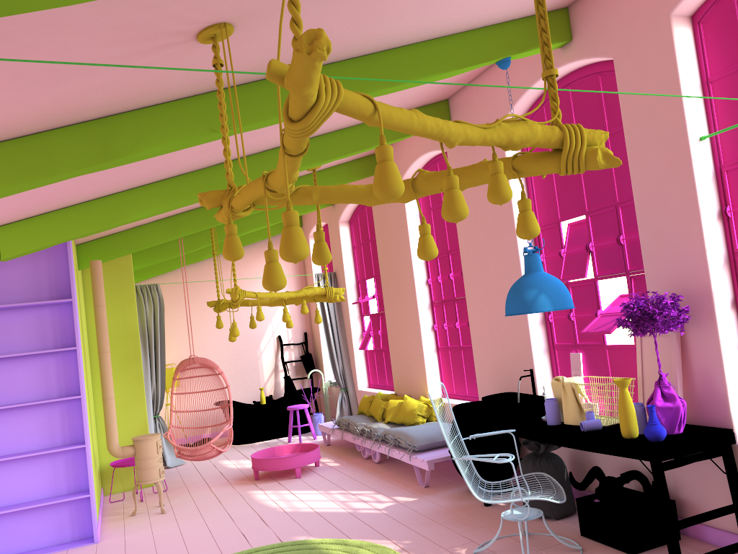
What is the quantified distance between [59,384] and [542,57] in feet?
18.3

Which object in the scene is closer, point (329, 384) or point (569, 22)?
point (569, 22)

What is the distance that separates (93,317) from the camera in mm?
8283

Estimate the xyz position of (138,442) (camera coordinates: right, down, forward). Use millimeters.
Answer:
(-2509, 1716, 6942)

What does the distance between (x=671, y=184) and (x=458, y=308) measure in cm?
357

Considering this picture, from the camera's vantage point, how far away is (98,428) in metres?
8.17

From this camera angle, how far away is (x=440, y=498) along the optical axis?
6194mm

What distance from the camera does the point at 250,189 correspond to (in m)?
2.80

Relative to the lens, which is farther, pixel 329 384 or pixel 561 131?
pixel 329 384

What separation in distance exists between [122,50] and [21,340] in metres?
4.21

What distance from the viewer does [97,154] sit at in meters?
3.77

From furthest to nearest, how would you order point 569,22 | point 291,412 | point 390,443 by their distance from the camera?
point 291,412, point 390,443, point 569,22

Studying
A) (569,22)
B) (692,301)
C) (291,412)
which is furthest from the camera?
(291,412)

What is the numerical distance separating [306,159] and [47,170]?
306 cm

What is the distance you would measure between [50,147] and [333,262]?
7.59 m

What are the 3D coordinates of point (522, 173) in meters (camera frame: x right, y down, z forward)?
(0.66, -0.48, 2.75)

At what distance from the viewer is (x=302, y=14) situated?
3415 millimetres

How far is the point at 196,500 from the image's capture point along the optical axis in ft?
24.0

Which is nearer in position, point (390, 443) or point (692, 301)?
point (692, 301)

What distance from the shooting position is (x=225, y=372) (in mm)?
12019

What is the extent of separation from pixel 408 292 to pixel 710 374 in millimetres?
4579

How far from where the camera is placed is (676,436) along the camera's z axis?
4107 mm

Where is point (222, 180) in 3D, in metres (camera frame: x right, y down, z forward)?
(-1.39, -0.98, 6.07)
